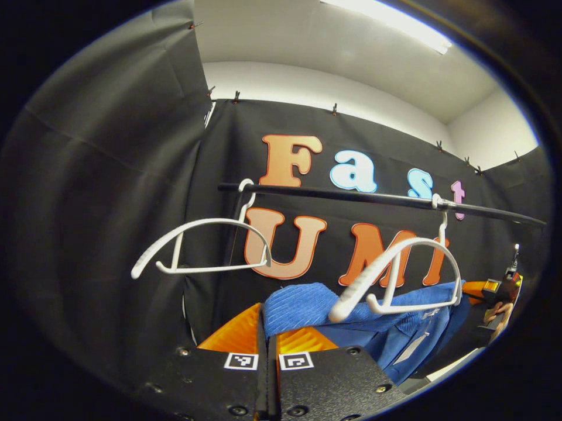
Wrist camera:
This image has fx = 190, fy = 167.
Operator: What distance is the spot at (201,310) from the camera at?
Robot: 669 millimetres
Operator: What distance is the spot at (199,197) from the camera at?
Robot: 727 millimetres
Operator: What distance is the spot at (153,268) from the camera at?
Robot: 499 millimetres
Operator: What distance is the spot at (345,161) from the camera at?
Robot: 803 millimetres
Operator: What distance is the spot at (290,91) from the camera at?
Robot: 1078 millimetres
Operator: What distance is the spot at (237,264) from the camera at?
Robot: 718 millimetres
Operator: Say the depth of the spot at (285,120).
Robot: 857 millimetres
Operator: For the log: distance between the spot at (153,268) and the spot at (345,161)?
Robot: 924 millimetres
